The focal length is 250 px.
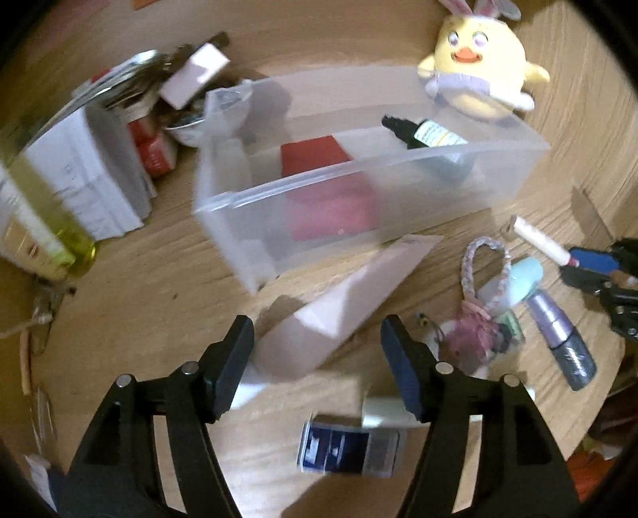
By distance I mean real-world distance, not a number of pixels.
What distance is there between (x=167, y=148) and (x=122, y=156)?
0.199 ft

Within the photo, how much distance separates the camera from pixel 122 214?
166 mm

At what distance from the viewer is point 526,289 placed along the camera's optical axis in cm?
12.3

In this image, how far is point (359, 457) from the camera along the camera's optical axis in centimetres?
8.9

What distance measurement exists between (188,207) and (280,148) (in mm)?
108

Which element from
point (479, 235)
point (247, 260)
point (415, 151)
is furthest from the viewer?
point (479, 235)

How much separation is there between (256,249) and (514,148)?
17.3cm

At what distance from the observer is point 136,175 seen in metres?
0.176

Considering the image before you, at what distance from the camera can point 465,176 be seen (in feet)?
0.411

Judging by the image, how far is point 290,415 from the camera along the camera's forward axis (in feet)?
0.360

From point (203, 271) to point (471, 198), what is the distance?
203mm

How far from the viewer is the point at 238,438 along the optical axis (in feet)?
0.335

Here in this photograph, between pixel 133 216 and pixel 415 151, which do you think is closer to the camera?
pixel 415 151

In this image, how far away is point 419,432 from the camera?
0.321 ft

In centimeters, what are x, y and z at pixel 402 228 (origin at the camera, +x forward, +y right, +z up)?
(15.8, 5.6, 1.9)

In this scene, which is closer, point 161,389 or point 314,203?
point 161,389

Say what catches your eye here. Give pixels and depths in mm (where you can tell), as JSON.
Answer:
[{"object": "white tube", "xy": [538, 243]}, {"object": "dark blue packet", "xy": [342, 450], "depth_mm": 92}, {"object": "pale pink tube", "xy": [327, 311], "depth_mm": 130}, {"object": "dark dropper bottle", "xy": [426, 135], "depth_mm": 170}, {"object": "yellow chick plush", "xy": [478, 67]}, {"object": "clear plastic bin", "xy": [359, 191]}]

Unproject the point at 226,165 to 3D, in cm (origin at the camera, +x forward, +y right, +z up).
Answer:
(13.4, -5.6, 5.6)
